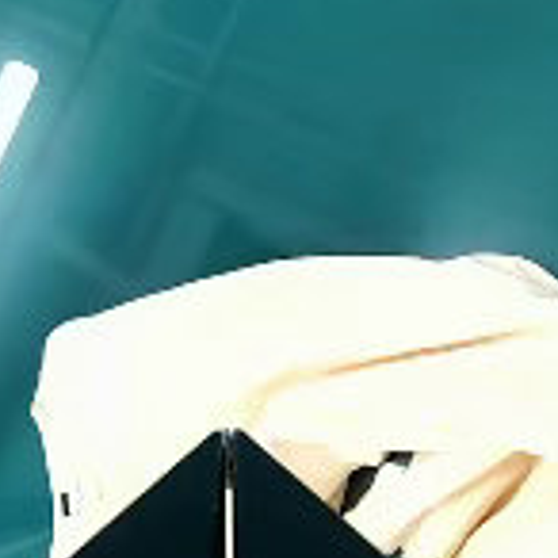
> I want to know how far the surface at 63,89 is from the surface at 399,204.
31.1 centimetres
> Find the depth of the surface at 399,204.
56.4 centimetres
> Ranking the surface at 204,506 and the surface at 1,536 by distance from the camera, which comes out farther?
The surface at 1,536
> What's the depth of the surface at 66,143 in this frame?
70.0 centimetres
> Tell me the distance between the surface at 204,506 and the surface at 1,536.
59.1 centimetres
